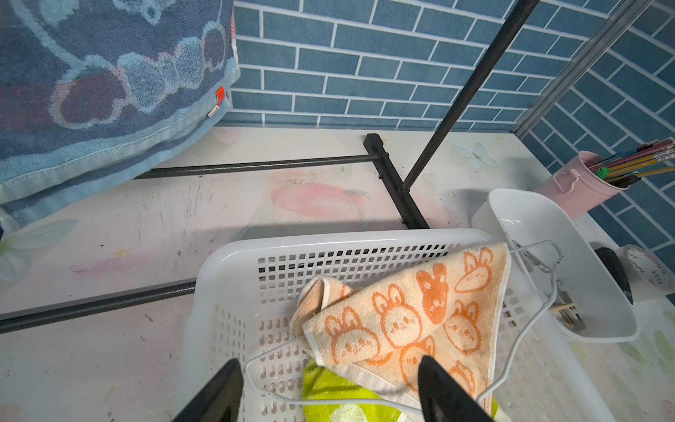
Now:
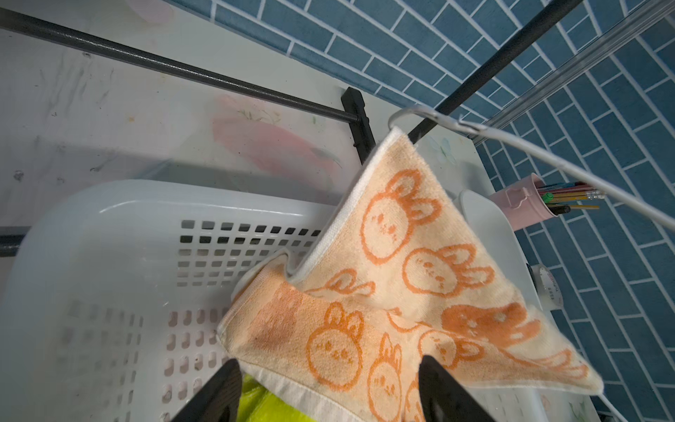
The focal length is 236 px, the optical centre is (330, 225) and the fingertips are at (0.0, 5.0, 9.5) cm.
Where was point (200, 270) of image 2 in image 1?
[273, 290]
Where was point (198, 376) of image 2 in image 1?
[280, 362]
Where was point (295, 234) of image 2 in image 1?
[326, 256]
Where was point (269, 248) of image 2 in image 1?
[311, 269]
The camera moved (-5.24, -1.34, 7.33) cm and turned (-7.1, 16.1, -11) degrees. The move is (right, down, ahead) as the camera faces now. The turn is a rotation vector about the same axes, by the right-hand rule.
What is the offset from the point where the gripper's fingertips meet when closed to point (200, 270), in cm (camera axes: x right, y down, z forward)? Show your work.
In image 1: (273, 290)
Lens distortion: small, but non-square pixels can throw off triangulation
Depth ≈ 16.8 cm
Right of the camera ≈ -9.2 cm
Down from the camera ≈ 3.0 cm
From the fingertips = (right, down, depth) - fingertips = (-9.2, 3.0, 16.8) - (0.0, 5.0, 9.5) = (-9.2, -2.0, 7.3) cm
Between the fingers? no
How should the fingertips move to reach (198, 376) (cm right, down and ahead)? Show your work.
In image 1: (280, 362)
Lens distortion: small
Corrected for the turn = (280, 362) rotated by (7.1, -16.1, 11) degrees = (185, 320)
Disparity in y = 320 - 376 = -56 px
Pixels from centre = 320 - 225 = 95 px
Depth = (focal length * move down - pixels from centre * move ahead) / disparity = (236 * (-1.34) - 95 * 7.33) / (-56) = (-316.24 - 696.35) / (-56) = -1012.59 / (-56) = 18.1 cm
Right of the camera ≈ -10.1 cm
Down from the camera ≈ 10.8 cm
From the fingertips = (right, down, depth) - fingertips = (-10.1, 10.8, 18.1) - (0.0, 5.0, 9.5) = (-10.1, 5.8, 8.6) cm
Between the fingers? no
